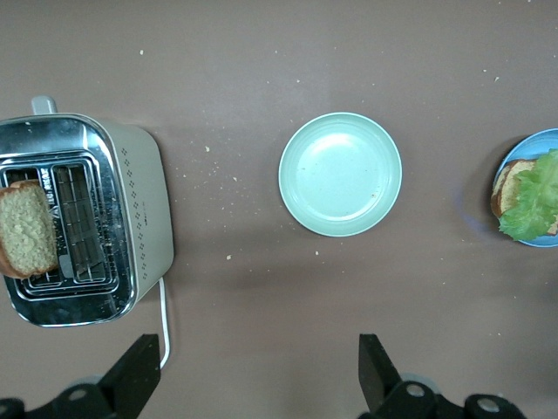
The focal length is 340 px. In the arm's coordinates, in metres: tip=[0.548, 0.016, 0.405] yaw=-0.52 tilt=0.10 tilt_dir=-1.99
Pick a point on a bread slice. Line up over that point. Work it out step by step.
Bread slice: at (28, 237)
Going straight down, the gripper lands at: (272, 204)
Error right in the image ≈ -0.268 m
Error up in the image ≈ 0.001 m
Image right, in the arm's axes = (cos(yaw), sin(yaw)) = (cos(-0.52), sin(-0.52)) = (0.868, -0.497)
Image up, in the arm's axes = (-sin(yaw), cos(yaw)) = (0.497, 0.868)
Move = error right × image right + error up × image up = -0.268 × (0.868, -0.497) + 0.001 × (0.497, 0.868) = (-0.232, 0.134) m
Target = tip + move = (0.548, 0.016) + (-0.232, 0.134) = (0.316, 0.150) m
Length of the move = √((-0.232)² + 0.134²) = 0.268 m
Lined up before moving (within 0.02 m)? 0.268 ≥ 0.02, so no
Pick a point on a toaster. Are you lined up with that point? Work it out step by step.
Toaster: at (98, 168)
Going straight down, the gripper lands at: (272, 204)
Error right in the image ≈ -0.188 m
Error up in the image ≈ 0.075 m
Image right, in the arm's axes = (cos(yaw), sin(yaw)) = (cos(-0.52), sin(-0.52)) = (0.868, -0.497)
Image up, in the arm's axes = (-sin(yaw), cos(yaw)) = (0.497, 0.868)
Move = error right × image right + error up × image up = -0.188 × (0.868, -0.497) + 0.075 × (0.497, 0.868) = (-0.126, 0.159) m
Target = tip + move = (0.548, 0.016) + (-0.126, 0.159) = (0.422, 0.175) m
Length of the move = √((-0.126)² + 0.159²) = 0.203 m
Lined up (within 0.02 m)? 0.203 ≥ 0.02, so no
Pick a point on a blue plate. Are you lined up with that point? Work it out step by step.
Blue plate: at (340, 166)
Going straight down, the gripper lands at: (272, 204)
Error right in the image ≈ 0.113 m
Error up in the image ≈ 0.061 m
Image right, in the arm's axes = (cos(yaw), sin(yaw)) = (cos(-0.52), sin(-0.52)) = (0.868, -0.497)
Image up, in the arm's axes = (-sin(yaw), cos(yaw)) = (0.497, 0.868)
Move = error right × image right + error up × image up = 0.113 × (0.868, -0.497) + 0.061 × (0.497, 0.868) = (0.128, -0.003) m
Target = tip + move = (0.548, 0.016) + (0.128, -0.003) = (0.676, 0.013) m
Length of the move = √(0.128² + (-0.003)²) = 0.128 m
Lined up (within 0.02 m)? 0.128 ≥ 0.02, so no
